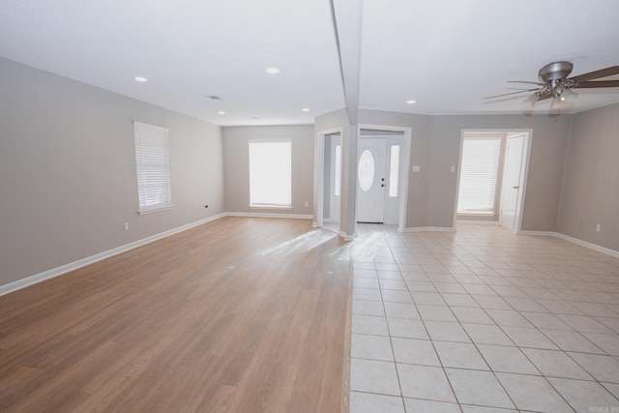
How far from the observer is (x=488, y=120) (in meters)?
5.42

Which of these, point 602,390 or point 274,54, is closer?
point 602,390

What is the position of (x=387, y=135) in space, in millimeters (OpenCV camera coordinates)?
(1809, -1641, 6211)

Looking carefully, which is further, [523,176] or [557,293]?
[523,176]

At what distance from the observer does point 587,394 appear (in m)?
1.66

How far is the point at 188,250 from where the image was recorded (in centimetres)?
443

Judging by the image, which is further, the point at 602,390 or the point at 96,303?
the point at 96,303

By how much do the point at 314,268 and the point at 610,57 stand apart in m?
3.80

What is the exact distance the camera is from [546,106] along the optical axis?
15.5 feet

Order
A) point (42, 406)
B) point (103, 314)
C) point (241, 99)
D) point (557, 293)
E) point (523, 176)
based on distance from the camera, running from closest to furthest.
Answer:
point (42, 406), point (103, 314), point (557, 293), point (241, 99), point (523, 176)

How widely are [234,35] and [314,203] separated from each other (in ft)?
14.1

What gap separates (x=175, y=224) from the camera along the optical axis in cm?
551

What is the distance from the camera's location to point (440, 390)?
66.2 inches

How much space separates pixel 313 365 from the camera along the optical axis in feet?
6.24

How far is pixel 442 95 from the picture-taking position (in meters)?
4.04

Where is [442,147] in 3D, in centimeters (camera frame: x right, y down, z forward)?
(277, -123, 557)

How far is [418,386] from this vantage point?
1713 mm

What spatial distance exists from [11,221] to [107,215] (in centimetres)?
114

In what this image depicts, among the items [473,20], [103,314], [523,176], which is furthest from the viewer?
[523,176]

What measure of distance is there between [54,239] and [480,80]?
5.59m

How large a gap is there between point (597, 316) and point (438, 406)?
7.14 ft

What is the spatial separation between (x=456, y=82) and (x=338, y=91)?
1.51m

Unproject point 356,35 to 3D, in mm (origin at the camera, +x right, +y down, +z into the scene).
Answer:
(289, -1053, 1645)
